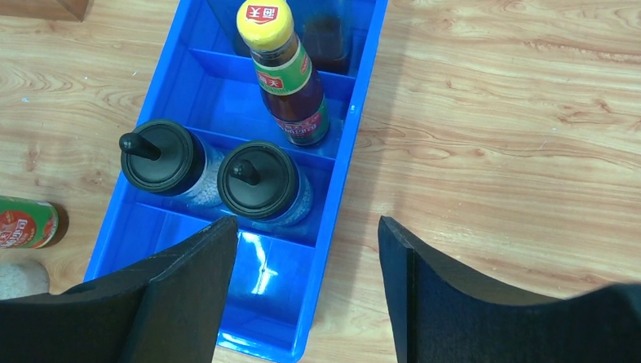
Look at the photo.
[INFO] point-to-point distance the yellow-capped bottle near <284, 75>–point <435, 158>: 20.5cm
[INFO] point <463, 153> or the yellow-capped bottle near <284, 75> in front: The yellow-capped bottle near <284, 75>
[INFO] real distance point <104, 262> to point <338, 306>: 22.1cm
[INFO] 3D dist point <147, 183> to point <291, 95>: 13.5cm
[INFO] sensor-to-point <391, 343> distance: 34.6cm
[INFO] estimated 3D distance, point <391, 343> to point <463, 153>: 20.9cm
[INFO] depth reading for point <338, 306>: 35.7cm
